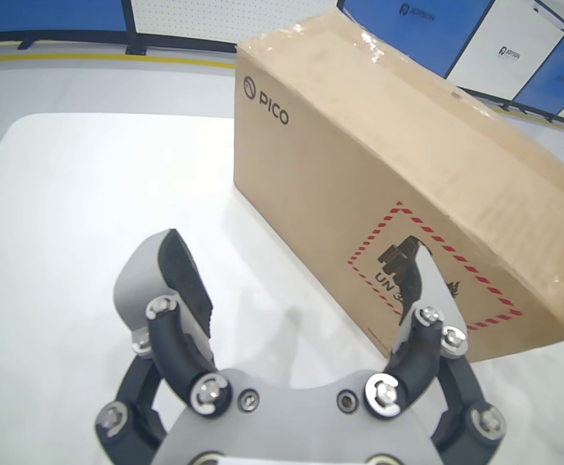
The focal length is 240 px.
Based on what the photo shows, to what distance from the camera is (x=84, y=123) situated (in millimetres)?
346

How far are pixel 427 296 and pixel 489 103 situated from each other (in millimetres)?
4047

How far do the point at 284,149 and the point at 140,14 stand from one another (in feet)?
7.174

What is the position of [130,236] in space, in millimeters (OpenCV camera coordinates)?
(-164, 5, 263)

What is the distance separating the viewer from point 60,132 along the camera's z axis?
328mm

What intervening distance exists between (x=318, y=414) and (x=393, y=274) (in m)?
0.146

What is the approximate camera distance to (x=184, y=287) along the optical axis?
3.89 inches

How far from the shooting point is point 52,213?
0.861 feet

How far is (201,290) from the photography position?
11.4 centimetres

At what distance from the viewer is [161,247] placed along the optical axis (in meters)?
0.097

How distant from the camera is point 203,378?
0.203 ft

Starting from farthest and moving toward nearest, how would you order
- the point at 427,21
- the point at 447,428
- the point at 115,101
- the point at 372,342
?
the point at 427,21, the point at 115,101, the point at 372,342, the point at 447,428

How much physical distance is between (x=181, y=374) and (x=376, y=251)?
15.7cm

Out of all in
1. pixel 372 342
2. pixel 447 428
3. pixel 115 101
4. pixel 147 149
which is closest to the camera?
pixel 447 428

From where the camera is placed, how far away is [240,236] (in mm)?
285

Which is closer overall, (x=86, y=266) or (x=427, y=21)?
(x=86, y=266)

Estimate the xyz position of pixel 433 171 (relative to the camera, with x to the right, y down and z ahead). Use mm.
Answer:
(96, -39, 143)

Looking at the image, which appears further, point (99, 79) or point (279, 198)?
point (99, 79)

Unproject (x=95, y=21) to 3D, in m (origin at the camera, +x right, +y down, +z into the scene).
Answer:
(-1.264, -1.422, 1.544)

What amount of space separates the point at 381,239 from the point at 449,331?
10.2cm

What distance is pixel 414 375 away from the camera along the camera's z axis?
0.063m

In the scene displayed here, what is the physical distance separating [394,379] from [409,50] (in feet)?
9.725

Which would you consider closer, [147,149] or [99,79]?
[147,149]
